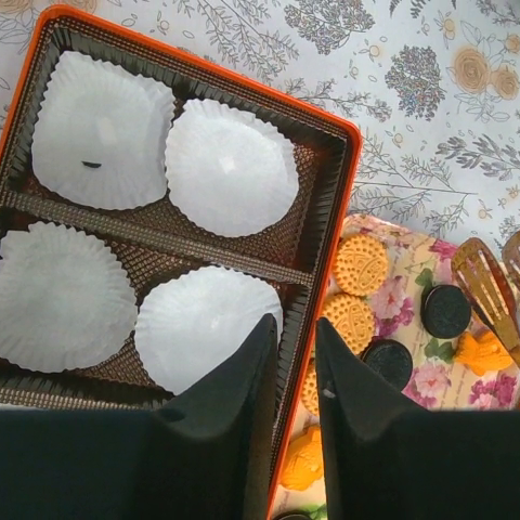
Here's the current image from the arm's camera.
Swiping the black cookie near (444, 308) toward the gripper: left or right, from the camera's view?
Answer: Left
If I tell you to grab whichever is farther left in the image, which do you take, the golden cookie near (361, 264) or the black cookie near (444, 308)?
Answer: The golden cookie
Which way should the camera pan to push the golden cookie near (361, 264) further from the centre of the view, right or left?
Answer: Left
